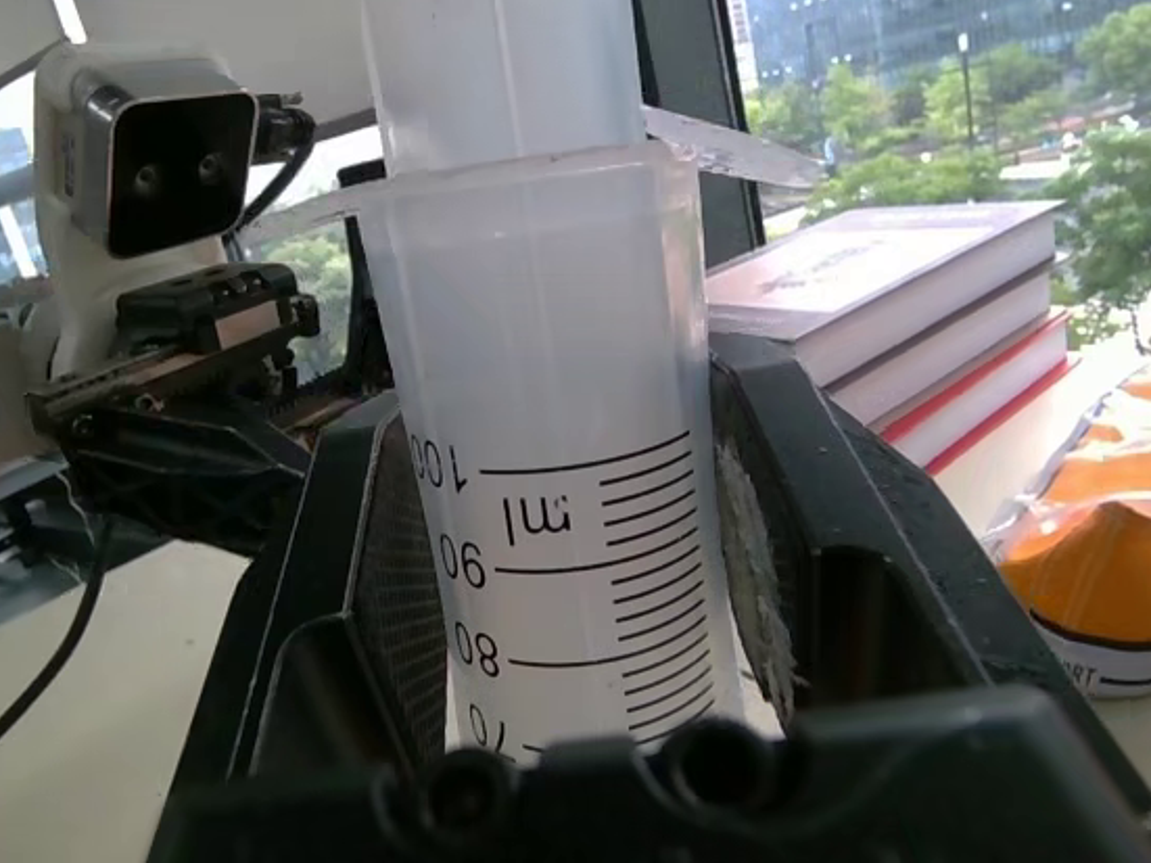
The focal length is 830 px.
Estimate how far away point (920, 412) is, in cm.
46.9
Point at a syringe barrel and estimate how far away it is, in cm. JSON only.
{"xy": [539, 278], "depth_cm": 7.6}
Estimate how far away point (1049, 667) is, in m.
0.060
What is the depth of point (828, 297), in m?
0.483
